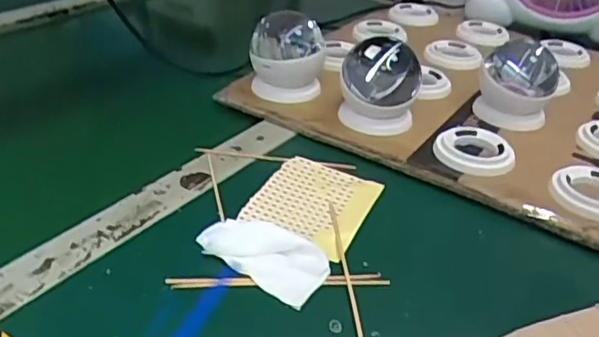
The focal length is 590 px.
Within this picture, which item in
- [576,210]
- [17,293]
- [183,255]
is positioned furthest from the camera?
[576,210]

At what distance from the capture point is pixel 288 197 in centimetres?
49.6

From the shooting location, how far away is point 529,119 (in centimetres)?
60.8

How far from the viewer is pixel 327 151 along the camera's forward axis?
0.58 metres

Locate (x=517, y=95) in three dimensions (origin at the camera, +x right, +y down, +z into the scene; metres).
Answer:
(0.218, -0.073, 0.587)

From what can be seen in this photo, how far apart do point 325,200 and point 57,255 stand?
20.8cm

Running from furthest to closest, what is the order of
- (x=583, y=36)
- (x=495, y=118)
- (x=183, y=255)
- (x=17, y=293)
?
(x=583, y=36) → (x=495, y=118) → (x=183, y=255) → (x=17, y=293)

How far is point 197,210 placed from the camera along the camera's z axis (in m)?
0.47

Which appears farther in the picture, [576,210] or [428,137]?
[428,137]

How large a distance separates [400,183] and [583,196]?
15.2cm

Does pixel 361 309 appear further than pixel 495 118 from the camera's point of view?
No

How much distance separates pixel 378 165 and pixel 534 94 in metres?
0.18

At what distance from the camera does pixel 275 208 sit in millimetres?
482

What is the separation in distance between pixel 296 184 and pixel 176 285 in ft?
0.50

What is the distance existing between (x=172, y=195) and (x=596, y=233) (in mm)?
343

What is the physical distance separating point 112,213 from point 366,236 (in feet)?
0.65

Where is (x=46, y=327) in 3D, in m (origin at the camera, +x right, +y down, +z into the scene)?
(-0.152, 0.096, 0.360)

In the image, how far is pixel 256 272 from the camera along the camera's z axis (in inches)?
16.16

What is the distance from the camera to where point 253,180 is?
525 millimetres

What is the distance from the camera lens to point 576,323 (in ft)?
1.01

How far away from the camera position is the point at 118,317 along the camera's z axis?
1.241 ft

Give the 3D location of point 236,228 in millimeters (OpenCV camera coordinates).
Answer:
(-47, 45, 441)

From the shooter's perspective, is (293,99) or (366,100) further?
(293,99)
